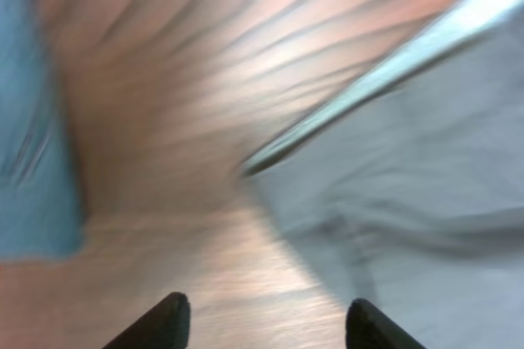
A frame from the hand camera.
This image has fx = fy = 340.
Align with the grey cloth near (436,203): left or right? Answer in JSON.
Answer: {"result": "right"}
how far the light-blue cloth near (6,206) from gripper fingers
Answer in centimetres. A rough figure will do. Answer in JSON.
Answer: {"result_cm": 14}
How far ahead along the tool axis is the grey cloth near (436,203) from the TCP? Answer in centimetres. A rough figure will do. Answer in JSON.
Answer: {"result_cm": 13}
